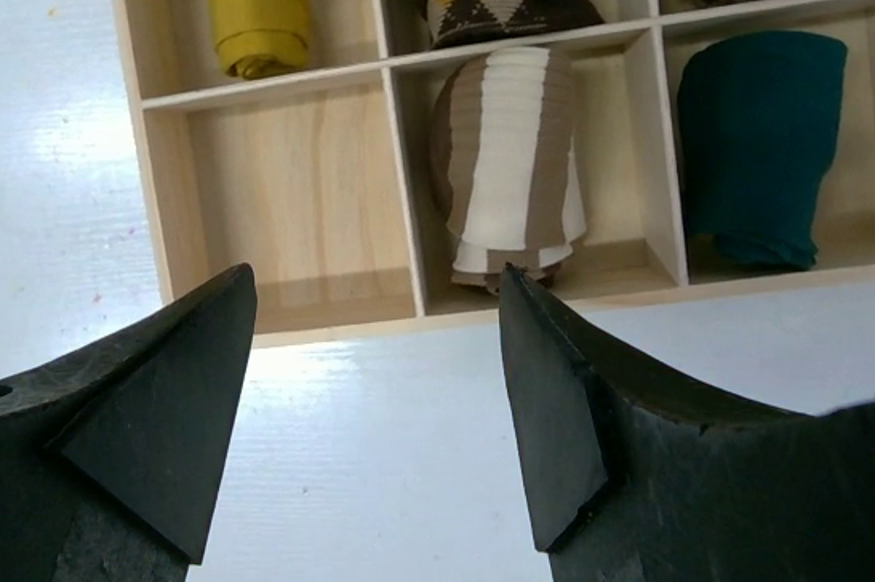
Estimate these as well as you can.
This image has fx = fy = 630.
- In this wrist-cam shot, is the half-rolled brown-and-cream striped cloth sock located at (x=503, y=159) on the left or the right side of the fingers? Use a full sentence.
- To reach the half-rolled brown-and-cream striped cloth sock located at (x=503, y=159), the hand has to go right.
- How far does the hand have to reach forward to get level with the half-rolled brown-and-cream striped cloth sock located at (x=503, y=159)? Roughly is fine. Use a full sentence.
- The fingertips would draw level with the half-rolled brown-and-cream striped cloth sock located at (x=503, y=159) after a forward move of 9 cm.
